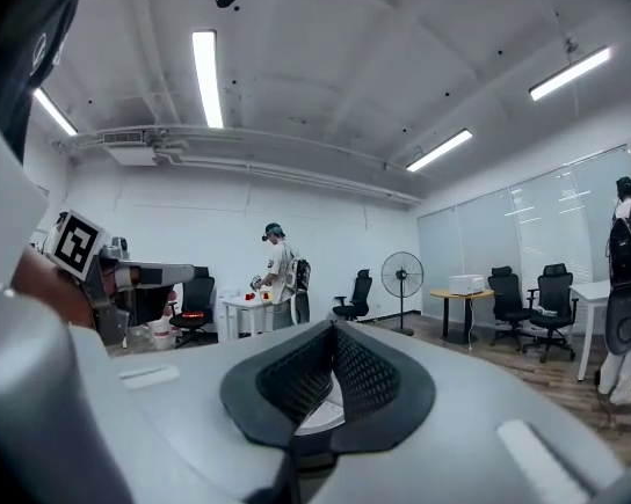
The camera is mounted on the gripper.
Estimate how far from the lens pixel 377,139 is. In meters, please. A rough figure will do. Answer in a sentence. Pixel 377,139 sits about 3.2 m away.
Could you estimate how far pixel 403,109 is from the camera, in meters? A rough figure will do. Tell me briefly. 2.3 m, roughly.
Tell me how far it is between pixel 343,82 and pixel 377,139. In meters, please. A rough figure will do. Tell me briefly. roughly 1.5 m
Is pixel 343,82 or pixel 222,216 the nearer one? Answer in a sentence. Pretty sure it's pixel 343,82.
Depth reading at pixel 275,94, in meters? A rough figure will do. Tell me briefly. 2.2 m from the camera.
